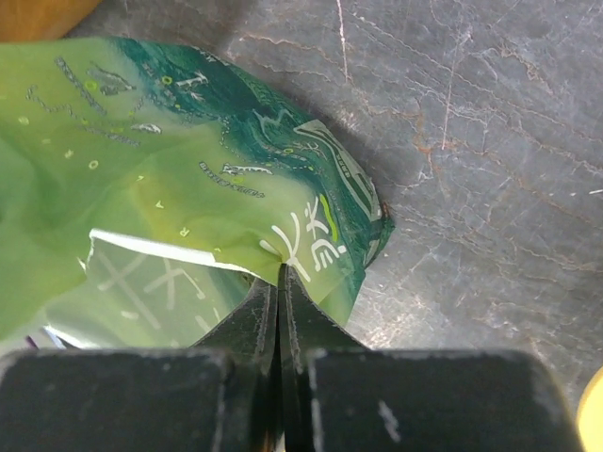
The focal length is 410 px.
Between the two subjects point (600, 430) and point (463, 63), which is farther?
point (463, 63)

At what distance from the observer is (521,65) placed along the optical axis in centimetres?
28.4

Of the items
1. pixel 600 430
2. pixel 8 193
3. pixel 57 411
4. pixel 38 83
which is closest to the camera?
pixel 57 411

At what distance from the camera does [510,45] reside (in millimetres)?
284

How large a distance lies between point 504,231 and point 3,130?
30.6 cm

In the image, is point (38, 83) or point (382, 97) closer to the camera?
point (38, 83)

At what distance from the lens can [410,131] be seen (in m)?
0.314

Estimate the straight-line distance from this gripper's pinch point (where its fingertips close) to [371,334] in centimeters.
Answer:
22.2

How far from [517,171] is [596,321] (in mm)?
119

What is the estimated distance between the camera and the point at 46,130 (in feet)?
0.510

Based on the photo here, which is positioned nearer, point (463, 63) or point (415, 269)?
point (463, 63)

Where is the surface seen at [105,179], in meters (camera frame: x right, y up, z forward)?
(-0.078, 0.019, 0.157)

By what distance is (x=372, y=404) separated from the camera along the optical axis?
31 millimetres

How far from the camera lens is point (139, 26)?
378 mm

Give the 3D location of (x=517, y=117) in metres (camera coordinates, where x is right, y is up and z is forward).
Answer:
(0.151, 0.076, 0.289)

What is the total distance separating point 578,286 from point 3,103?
0.352 metres

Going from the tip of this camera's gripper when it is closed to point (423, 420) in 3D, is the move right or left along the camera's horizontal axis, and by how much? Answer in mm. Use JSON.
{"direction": "right", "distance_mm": 18}

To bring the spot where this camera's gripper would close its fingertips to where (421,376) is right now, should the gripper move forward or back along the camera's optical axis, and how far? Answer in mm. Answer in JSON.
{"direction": "back", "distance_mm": 116}

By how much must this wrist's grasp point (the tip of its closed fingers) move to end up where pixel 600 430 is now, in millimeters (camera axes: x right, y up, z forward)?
(167, -91, 71)

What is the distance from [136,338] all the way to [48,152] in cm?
8.0

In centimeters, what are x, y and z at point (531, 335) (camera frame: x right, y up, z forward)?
(17.1, -8.2, 30.7)

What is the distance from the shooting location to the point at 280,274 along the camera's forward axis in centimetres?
13.4

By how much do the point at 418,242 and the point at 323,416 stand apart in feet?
1.005

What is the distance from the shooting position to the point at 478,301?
0.315 meters

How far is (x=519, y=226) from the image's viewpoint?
29.9cm

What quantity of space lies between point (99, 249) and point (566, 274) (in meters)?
0.302

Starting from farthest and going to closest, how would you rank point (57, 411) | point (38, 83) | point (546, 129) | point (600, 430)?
1. point (546, 129)
2. point (600, 430)
3. point (38, 83)
4. point (57, 411)
